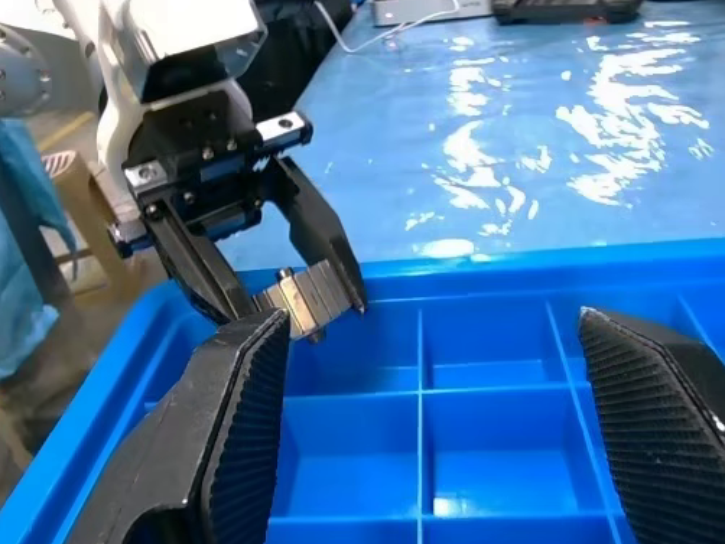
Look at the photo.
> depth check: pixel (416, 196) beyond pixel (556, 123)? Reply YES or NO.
NO
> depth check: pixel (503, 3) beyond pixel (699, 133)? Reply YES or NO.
YES
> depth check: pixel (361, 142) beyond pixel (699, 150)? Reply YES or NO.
YES
